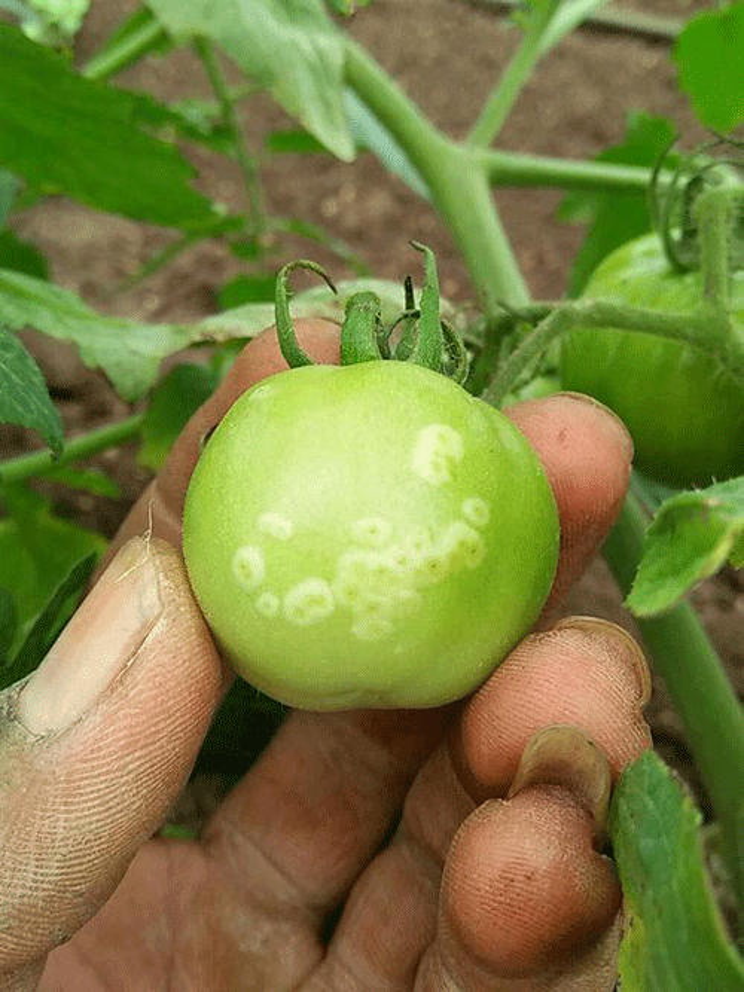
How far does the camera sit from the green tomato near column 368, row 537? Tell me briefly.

From the lens, the green tomato near column 368, row 537 is about 20 cm away.

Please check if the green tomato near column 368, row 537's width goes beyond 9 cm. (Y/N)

N

